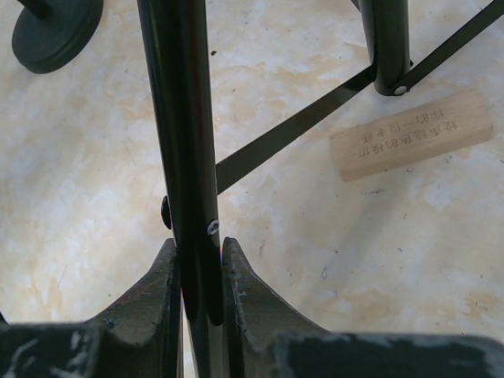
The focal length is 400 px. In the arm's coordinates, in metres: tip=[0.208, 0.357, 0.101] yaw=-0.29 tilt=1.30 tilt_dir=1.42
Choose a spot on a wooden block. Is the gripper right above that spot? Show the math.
Wooden block: pixel (439, 127)
Going straight down, the gripper lands at: (279, 284)
Offset right in the picture ≈ 0.094 m
Offset up in the picture ≈ 0.068 m
Picture right, in the arm's axes = (cos(yaw), sin(yaw)) = (cos(-0.29), sin(-0.29)) = (0.958, -0.286)
Picture up, in the arm's axes = (-sin(yaw), cos(yaw)) = (0.286, 0.958)
Move = offset right × picture right + offset up × picture up = 0.094 × (0.958, -0.286) + 0.068 × (0.286, 0.958) = (0.109, 0.038) m
Target = tip + move = (0.208, 0.357) + (0.109, 0.038) = (0.317, 0.395) m
Distance to move = √(0.109² + 0.038²) = 0.115 m
Lined up (within 0.02 m)? 0.115 ≥ 0.02, so no
